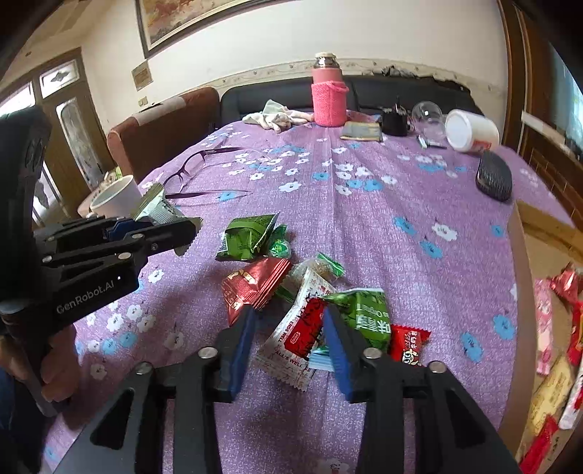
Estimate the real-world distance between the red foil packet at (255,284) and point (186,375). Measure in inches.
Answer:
Approximately 3.0 inches.
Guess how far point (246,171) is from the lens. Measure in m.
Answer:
Approximately 0.329 metres.
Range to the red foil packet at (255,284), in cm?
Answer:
Approximately 13.2 centimetres.
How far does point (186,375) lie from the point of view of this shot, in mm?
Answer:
Approximately 62 millimetres.
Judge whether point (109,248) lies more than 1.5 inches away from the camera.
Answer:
Yep.
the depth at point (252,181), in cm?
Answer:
Approximately 30.3 centimetres.
